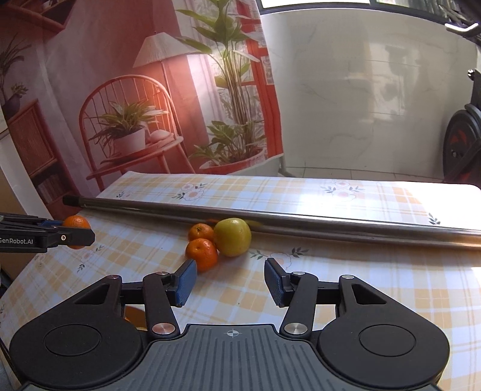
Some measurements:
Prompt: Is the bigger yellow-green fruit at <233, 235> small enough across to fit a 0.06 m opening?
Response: Yes.

